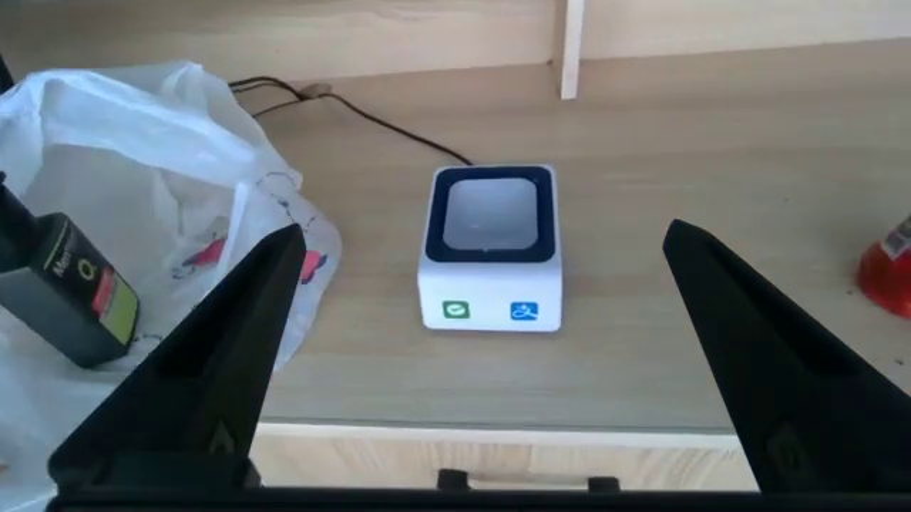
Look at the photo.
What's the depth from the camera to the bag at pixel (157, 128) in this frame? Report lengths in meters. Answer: Its depth is about 0.378 m.
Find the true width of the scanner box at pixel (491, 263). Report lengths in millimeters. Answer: It measures about 91 mm.
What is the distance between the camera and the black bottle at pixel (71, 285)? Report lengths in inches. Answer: Looks like 12.2 in.
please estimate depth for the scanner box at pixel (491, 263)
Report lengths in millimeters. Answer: Somewhere near 299 mm.
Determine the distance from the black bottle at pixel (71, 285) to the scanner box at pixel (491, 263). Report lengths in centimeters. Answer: That's roughly 28.0 cm.
